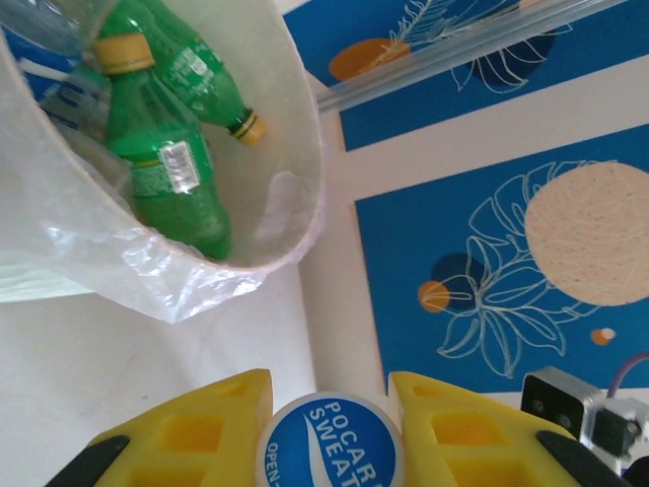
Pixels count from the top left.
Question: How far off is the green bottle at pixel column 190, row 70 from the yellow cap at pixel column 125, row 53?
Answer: about 84 millimetres

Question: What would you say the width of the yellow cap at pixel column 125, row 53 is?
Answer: about 21 millimetres

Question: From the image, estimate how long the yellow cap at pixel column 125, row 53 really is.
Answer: about 30 millimetres

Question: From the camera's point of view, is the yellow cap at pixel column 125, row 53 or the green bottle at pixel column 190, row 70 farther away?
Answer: the green bottle

